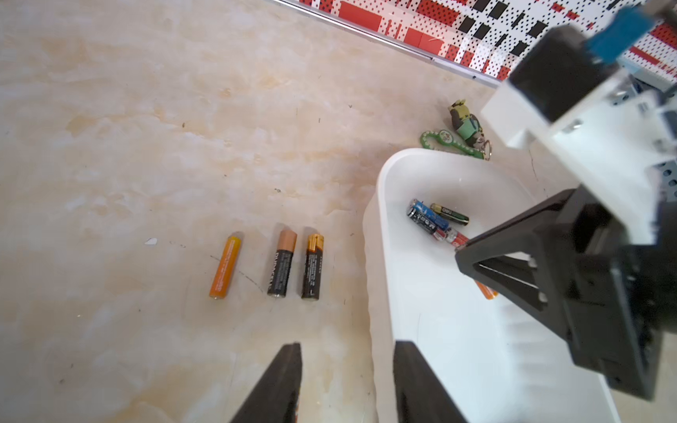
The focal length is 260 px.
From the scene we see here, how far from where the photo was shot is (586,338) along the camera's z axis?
0.12 m

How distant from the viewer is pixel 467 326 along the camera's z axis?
0.795ft

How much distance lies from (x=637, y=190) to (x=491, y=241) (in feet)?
0.25

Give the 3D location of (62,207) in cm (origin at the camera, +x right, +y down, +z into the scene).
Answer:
(-19.4, -0.2, 19.1)

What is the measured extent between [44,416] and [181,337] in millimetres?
69

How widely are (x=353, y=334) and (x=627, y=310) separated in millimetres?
160

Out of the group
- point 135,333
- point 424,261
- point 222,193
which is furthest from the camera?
point 424,261

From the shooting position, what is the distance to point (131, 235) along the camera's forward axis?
0.20 meters

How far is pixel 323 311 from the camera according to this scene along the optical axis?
21.3 centimetres

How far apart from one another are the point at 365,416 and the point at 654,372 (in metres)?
0.16

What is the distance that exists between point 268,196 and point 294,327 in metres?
0.11

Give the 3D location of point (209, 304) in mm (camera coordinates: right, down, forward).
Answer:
(-93, 63, 193)

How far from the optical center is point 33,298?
0.17 meters

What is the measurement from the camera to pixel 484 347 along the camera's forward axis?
0.24 m

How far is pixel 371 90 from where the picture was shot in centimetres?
34.0

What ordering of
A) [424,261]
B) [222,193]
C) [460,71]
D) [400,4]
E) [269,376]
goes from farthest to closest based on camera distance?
[460,71]
[400,4]
[424,261]
[222,193]
[269,376]

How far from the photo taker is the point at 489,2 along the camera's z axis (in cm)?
39.6

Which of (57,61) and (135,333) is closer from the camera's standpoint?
(135,333)

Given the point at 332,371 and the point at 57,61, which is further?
the point at 57,61

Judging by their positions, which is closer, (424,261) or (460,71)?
(424,261)

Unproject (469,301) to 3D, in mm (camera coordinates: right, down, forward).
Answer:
(127, 82, 253)

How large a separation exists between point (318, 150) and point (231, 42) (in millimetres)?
162

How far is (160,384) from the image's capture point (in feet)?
0.56
